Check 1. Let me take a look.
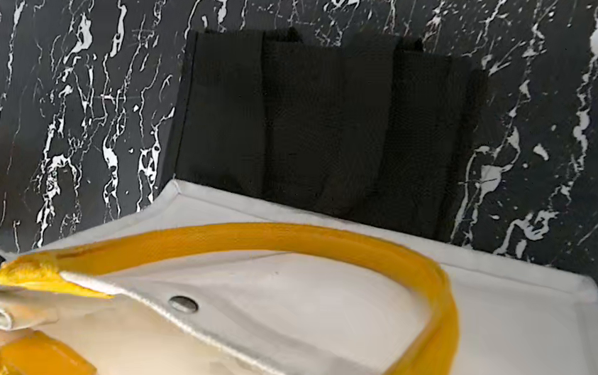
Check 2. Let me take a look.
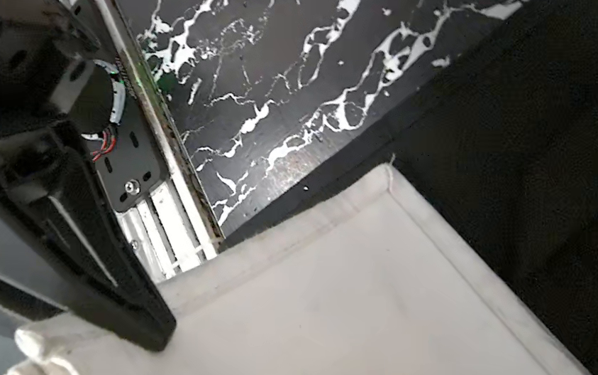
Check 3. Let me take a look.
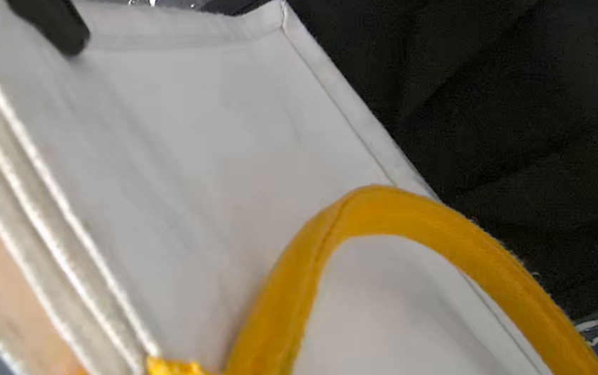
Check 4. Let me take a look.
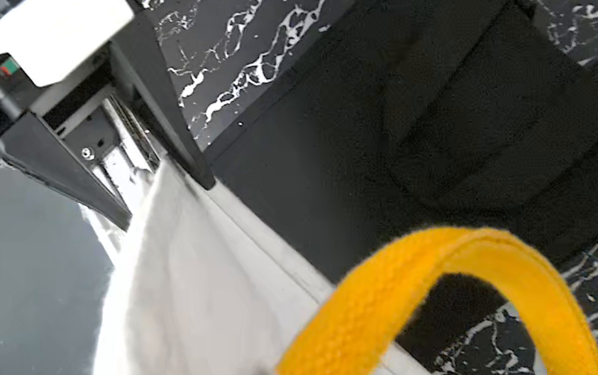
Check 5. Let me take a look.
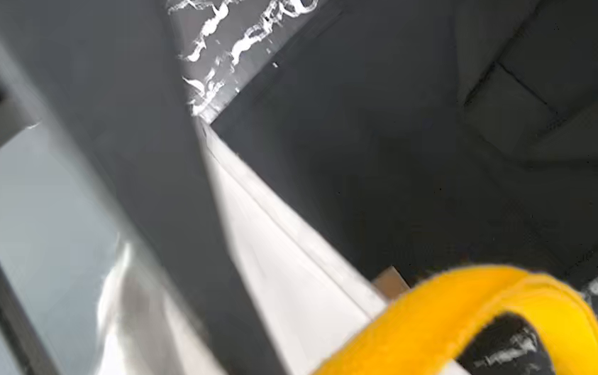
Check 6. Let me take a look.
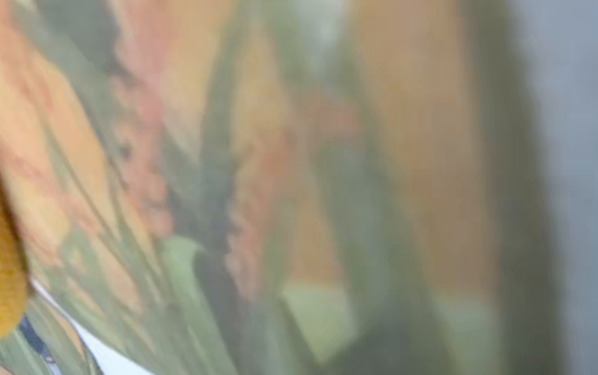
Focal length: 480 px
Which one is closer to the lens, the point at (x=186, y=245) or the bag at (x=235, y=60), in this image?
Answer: the bag at (x=235, y=60)
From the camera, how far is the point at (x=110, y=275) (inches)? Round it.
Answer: 4 inches
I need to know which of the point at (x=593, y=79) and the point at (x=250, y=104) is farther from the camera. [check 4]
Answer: the point at (x=250, y=104)
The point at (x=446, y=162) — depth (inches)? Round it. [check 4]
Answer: 16 inches
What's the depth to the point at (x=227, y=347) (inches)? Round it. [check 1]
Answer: 6 inches
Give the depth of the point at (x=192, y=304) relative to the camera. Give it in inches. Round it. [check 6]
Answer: 3 inches
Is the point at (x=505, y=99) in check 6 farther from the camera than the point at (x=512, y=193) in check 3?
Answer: no
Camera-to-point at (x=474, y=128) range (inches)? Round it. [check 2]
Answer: 12 inches
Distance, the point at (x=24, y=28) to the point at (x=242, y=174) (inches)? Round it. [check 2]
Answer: 11 inches
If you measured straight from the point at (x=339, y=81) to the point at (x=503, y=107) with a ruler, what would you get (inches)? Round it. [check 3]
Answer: 4 inches
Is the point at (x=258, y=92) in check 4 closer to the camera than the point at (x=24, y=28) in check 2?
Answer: no
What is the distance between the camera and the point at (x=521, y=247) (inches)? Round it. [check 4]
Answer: 5 inches
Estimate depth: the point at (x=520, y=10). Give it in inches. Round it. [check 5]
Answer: 13 inches
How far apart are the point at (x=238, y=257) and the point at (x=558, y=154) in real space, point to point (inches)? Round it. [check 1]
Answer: 10 inches
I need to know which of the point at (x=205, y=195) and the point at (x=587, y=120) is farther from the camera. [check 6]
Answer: the point at (x=205, y=195)
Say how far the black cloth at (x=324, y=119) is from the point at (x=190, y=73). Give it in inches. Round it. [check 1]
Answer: 6 inches
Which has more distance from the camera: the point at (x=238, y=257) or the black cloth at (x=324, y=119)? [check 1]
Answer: the black cloth at (x=324, y=119)
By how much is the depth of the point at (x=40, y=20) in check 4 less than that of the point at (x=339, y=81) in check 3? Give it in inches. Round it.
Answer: 6 inches
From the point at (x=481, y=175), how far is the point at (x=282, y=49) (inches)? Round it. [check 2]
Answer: 6 inches
